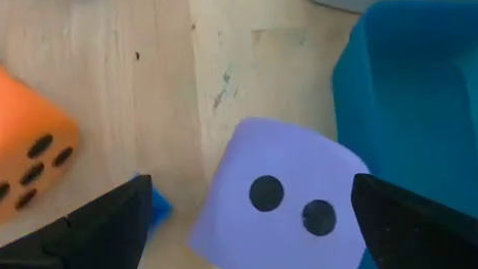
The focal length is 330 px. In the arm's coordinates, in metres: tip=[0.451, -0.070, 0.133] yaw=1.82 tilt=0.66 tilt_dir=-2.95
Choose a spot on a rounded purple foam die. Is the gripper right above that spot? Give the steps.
Rounded purple foam die: pixel (275, 231)
Going straight down, the gripper lands at: (237, 199)
Offset right in the picture: about 0.017 m
Offset up in the picture: about -0.015 m
Picture right, in the arm's axes = (cos(yaw), sin(yaw)) = (cos(1.82), sin(1.82)) = (-0.247, 0.969)
Picture up, in the arm's axes = (-sin(yaw), cos(yaw)) = (-0.969, -0.247)
Move = offset right * picture right + offset up * picture up = 0.017 * (-0.247, 0.969) + (-0.015) * (-0.969, -0.247) = (0.010, 0.020) m
Goal = tip + move = (0.451, -0.070) + (0.010, 0.020) = (0.461, -0.050) m
Distance to move = sqrt(0.010^2 + 0.020^2) = 0.022 m
Lined up (within 0.02 m)? 0.022 >= 0.02, so no
